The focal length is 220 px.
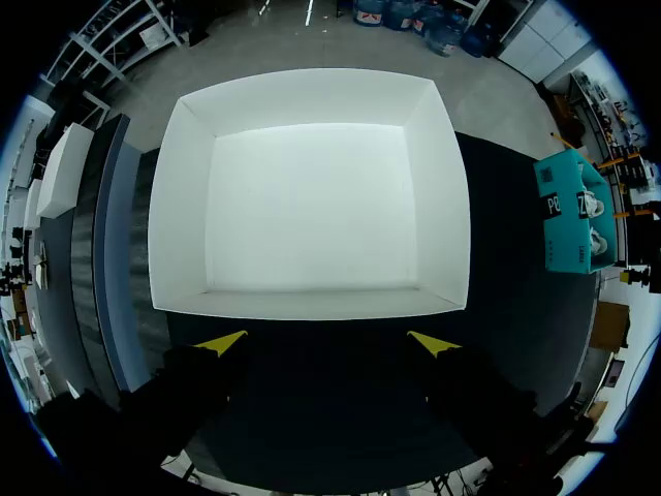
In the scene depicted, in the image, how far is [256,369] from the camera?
0.346 meters

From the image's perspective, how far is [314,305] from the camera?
26.1 centimetres

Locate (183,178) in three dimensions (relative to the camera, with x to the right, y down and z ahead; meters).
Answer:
(-0.222, -0.115, 0.265)

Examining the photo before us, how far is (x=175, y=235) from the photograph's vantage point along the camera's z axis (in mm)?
256

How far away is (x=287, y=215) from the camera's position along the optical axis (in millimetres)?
346

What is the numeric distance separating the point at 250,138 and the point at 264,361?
1.327 ft

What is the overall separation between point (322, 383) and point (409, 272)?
252mm

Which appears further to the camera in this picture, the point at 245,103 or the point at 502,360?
the point at 502,360

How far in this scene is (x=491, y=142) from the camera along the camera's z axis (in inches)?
13.78

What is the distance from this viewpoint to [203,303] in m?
0.252

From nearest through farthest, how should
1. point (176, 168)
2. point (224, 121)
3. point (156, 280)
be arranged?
point (156, 280)
point (176, 168)
point (224, 121)

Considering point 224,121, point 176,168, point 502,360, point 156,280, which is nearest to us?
point 156,280

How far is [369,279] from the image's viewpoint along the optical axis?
347 mm

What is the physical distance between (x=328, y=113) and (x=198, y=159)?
0.236 metres

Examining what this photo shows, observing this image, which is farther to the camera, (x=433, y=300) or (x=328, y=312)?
(x=433, y=300)

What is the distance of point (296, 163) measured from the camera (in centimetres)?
34.5

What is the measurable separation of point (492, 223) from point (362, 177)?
0.285 metres

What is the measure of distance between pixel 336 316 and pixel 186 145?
13.01 inches

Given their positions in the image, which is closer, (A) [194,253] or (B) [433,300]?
(B) [433,300]

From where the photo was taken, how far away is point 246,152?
1.129 feet

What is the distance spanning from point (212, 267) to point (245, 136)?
0.246 metres

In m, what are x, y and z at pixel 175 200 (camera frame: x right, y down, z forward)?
(-0.221, -0.076, 0.252)

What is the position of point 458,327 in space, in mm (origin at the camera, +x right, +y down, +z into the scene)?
(249, 141, 349)
